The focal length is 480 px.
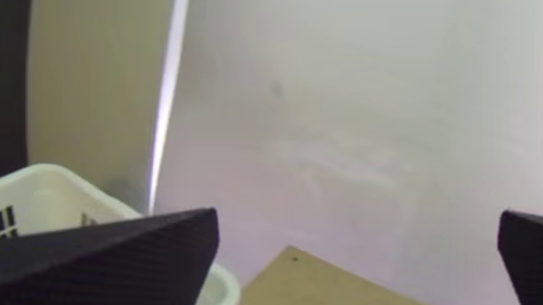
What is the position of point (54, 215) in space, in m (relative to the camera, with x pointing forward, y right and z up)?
(0.719, -0.352, -0.106)

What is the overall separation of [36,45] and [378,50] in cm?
92.4

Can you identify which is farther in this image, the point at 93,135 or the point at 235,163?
the point at 93,135

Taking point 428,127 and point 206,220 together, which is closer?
point 206,220

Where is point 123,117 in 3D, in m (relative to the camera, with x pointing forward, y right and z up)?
(1.010, -0.324, 0.069)

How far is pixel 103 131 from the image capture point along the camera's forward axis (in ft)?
3.482

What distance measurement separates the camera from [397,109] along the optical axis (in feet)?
2.247

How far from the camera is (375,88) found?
2.278 feet

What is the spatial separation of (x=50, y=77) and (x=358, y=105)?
83.3cm

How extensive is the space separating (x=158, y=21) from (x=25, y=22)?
519mm

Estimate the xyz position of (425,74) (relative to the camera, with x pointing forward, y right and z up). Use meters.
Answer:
(0.651, 0.217, 0.110)

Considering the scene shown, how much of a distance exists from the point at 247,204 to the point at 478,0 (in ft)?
1.734

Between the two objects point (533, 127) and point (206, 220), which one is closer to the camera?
point (206, 220)

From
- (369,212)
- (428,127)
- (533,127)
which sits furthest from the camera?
(369,212)

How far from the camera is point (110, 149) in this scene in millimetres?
1063

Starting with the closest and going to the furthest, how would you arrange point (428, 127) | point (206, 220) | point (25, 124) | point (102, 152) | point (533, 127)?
point (206, 220) < point (533, 127) < point (428, 127) < point (102, 152) < point (25, 124)

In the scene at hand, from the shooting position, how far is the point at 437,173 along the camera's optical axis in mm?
679

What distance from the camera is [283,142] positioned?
80.2 cm

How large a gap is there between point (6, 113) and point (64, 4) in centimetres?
38.4

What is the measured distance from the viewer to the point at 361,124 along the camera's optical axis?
72.1 cm

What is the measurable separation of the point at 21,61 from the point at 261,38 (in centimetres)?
79.4

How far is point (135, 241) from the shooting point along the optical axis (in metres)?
0.078

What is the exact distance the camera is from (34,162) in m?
1.300
